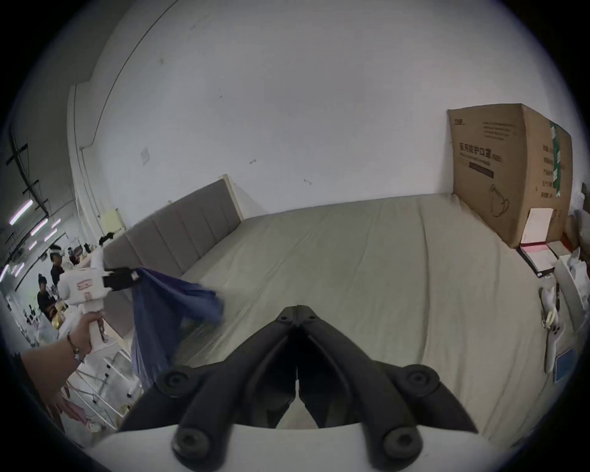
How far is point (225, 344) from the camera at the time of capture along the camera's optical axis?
14.96 inches

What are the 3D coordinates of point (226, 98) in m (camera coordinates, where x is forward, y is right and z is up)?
(0.886, -0.467, 0.938)

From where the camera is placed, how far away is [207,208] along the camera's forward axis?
1010 millimetres

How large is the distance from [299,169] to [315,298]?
81.7 centimetres

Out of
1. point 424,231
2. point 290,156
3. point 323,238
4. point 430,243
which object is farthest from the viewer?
point 290,156

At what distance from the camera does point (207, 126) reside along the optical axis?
1.03 metres

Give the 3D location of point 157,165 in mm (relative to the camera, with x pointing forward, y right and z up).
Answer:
(1384, -1462, 758)

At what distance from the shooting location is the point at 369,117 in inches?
29.24

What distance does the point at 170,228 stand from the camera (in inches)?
30.15

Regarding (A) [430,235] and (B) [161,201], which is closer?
(A) [430,235]

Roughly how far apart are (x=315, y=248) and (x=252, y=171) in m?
0.77

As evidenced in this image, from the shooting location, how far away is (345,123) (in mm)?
802

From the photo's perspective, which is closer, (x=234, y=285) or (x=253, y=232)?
(x=234, y=285)

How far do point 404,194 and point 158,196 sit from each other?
2.40m

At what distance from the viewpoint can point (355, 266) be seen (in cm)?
51.7

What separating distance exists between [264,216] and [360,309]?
0.98 m

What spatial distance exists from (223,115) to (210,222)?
761 millimetres

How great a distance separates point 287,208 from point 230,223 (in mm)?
426

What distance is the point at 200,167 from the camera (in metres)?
1.24

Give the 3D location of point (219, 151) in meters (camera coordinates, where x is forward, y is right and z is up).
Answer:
(1.119, -0.555, 0.626)

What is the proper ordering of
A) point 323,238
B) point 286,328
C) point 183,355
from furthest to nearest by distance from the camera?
point 323,238 → point 183,355 → point 286,328

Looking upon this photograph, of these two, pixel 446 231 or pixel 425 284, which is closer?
pixel 425 284

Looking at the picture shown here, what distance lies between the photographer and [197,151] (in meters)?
1.17
